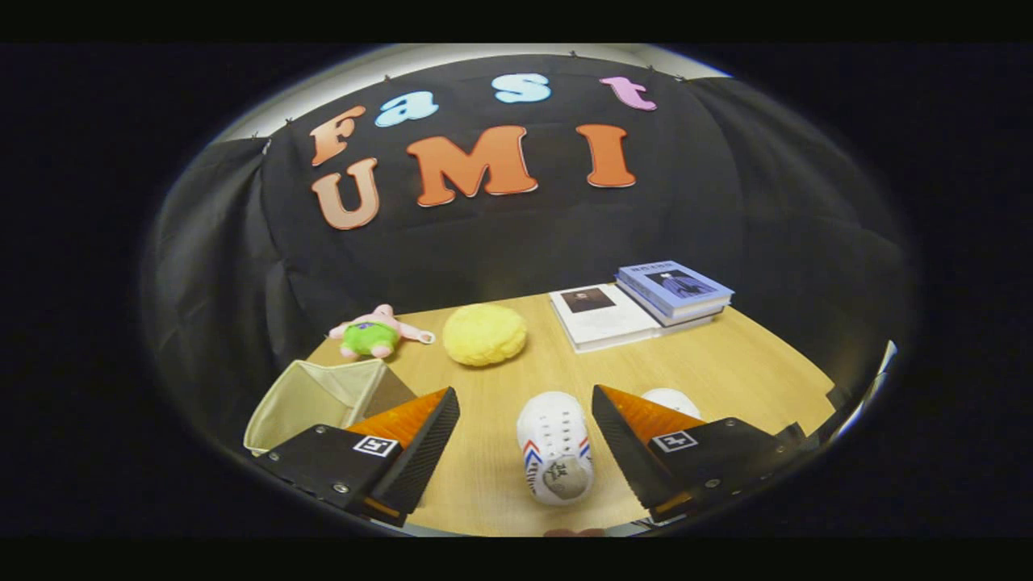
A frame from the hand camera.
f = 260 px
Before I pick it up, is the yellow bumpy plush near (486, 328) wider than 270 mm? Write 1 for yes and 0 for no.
0
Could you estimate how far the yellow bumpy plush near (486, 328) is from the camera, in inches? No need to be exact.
approximately 18 in
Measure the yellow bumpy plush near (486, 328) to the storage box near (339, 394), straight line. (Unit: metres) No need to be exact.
approximately 0.31 m
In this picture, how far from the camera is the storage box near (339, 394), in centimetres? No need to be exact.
approximately 35 cm
